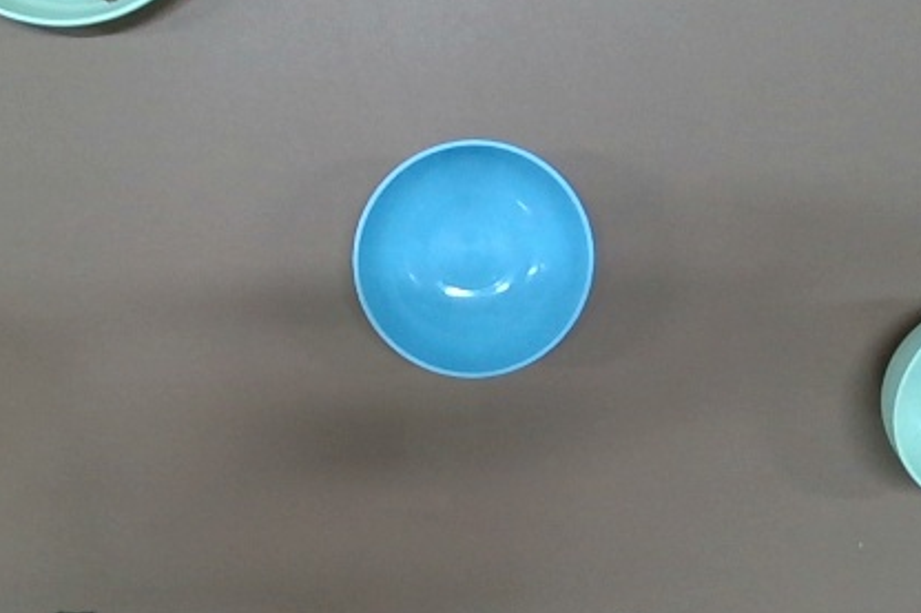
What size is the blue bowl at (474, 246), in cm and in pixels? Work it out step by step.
Actual size ≈ 13.4 cm
Edges: (353, 258), (592, 258)
Apparent size = 592 - 353 = 239 px
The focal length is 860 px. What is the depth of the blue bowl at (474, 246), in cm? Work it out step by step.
Depth = focal length * actual size / apparent size = 860 * 13.4 / 239 = 48.2 cm
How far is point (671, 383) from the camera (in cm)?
55.0
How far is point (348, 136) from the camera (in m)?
0.516
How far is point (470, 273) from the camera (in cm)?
52.1
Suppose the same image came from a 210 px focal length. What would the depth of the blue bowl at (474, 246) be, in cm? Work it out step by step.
Depth = focal length * actual size / apparent size = 210 * 13.4 / 239 = 11.8 cm
